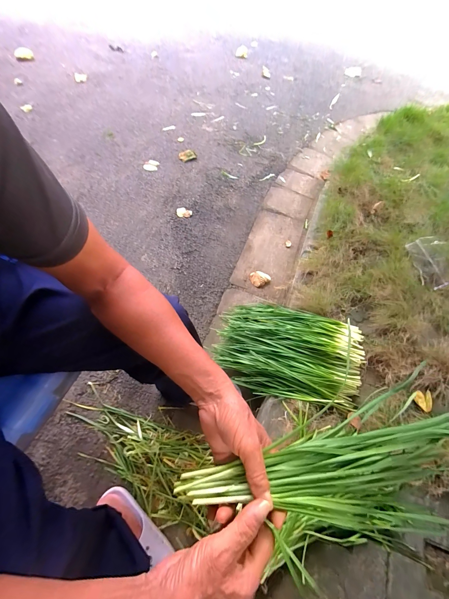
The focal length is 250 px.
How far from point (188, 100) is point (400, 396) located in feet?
6.528

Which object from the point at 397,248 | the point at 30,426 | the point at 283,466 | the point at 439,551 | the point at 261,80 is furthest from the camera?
the point at 261,80

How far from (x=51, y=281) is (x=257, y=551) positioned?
0.434 meters

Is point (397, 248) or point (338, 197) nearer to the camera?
point (397, 248)

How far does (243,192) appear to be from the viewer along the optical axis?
1276mm

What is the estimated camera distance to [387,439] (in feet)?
1.038

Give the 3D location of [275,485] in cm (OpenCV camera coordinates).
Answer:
(6.0, 21.7, 29.2)

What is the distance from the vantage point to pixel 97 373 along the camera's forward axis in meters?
0.820

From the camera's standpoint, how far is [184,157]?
1.343 m

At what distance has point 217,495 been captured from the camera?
0.291 metres

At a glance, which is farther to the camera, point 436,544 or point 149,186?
point 149,186

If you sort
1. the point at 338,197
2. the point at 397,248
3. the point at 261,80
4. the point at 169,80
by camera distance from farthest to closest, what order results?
the point at 261,80, the point at 169,80, the point at 338,197, the point at 397,248

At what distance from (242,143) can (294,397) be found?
139.2 cm

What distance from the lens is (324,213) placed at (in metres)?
1.090

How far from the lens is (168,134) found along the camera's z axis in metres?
1.415

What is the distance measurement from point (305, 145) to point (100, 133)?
1194mm

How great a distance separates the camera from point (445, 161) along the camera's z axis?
1293mm

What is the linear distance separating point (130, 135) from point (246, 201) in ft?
2.522

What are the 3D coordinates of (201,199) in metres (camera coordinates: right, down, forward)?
(-0.113, -0.490, 1.219)

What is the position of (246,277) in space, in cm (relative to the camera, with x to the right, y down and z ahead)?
(9.4, -9.1, 104.8)

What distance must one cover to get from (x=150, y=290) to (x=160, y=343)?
0.244 feet

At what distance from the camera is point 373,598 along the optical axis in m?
0.552

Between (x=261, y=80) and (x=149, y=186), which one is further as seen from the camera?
(x=261, y=80)
